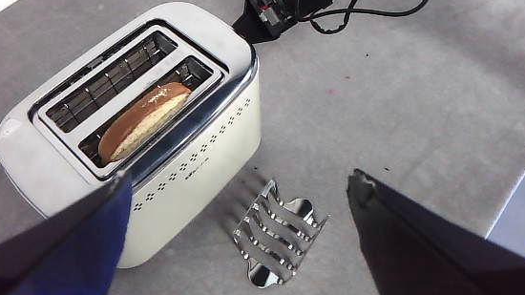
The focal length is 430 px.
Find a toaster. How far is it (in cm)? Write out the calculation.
Position in the image: (48, 137)
Edge pixels: (48, 216), (236, 35)
Size in the image = sqrt((236 - 48)^2 + (216 - 35)^2) = 261 px
Real size ≈ 24.0 cm
Depth = focal length * real size / size in the image = 430 * 24.0 / 261 = 39.5 cm
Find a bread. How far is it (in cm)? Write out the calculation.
Position in the image: (136, 123)
Edge pixels: (100, 155), (181, 84)
Size in the image = sqrt((181 - 100)^2 + (155 - 84)^2) = 108 px
Real size ≈ 10.1 cm
Depth = focal length * real size / size in the image = 430 * 10.1 / 108 = 40.2 cm
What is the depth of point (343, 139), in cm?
57.6
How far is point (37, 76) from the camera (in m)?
0.66
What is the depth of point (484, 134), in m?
0.57
